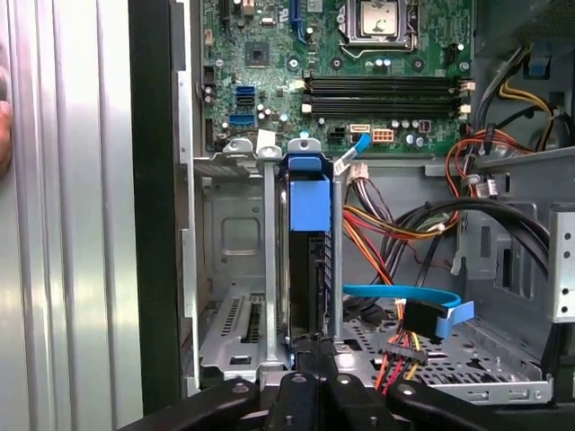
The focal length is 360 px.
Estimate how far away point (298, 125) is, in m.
0.325
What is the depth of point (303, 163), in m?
0.182
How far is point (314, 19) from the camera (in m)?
0.320
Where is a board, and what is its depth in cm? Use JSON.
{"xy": [286, 56], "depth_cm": 32.1}
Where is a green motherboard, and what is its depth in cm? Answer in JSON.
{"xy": [330, 71], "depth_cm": 32.4}
